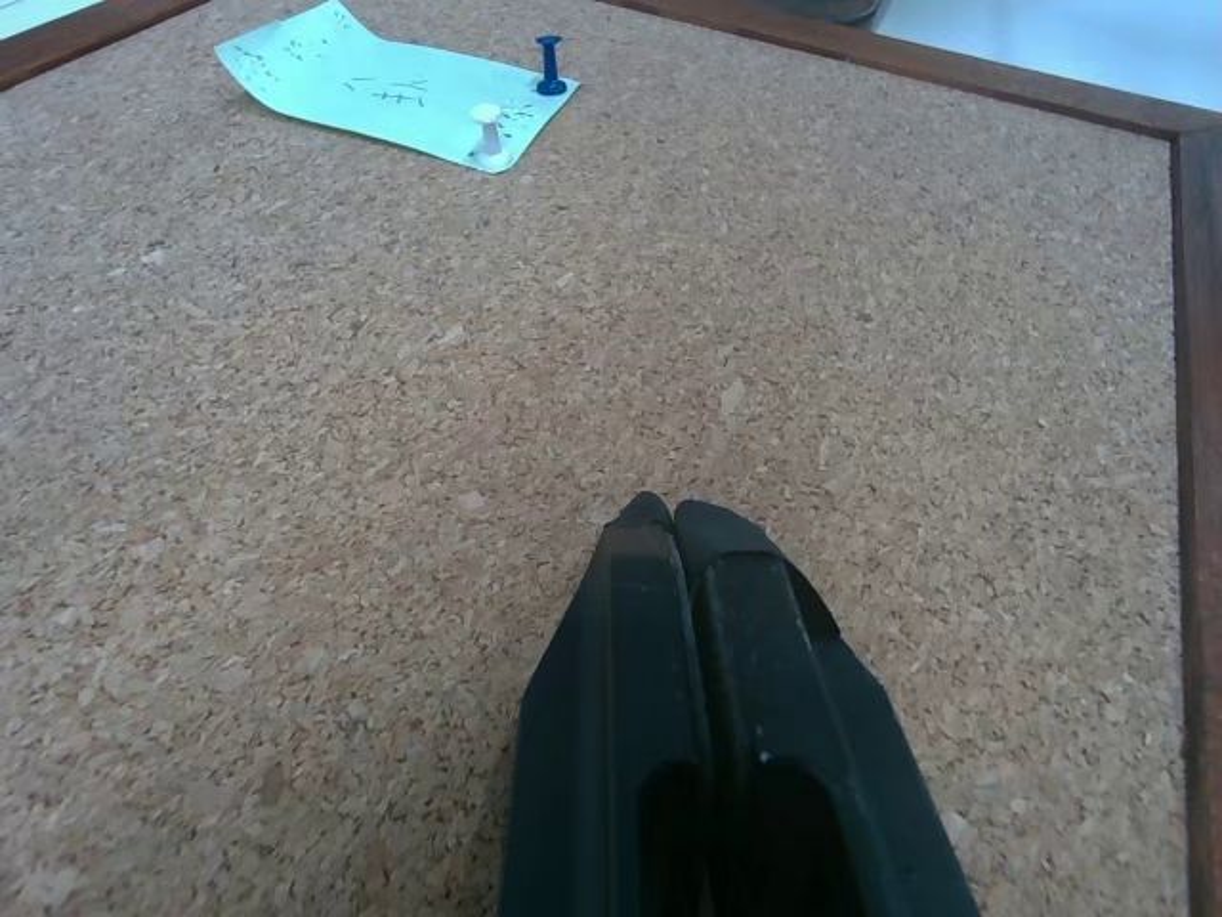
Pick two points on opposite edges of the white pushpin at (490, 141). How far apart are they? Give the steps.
True size: about 1.3 cm
Endpoints: (489, 103), (492, 168)
Apparent size = sqrt((492 - 489)^2 + (168 - 103)^2) = 65 px
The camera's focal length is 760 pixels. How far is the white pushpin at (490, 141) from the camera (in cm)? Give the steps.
Depth = focal length * true size / apparent size = 760 * 1.3 / 65 = 15.2 cm
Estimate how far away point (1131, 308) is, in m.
0.147
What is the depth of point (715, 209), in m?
0.160
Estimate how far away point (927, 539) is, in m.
0.109
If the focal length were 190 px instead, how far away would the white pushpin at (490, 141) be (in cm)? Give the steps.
Depth = focal length * true size / apparent size = 190 * 1.3 / 65 = 3.8 cm
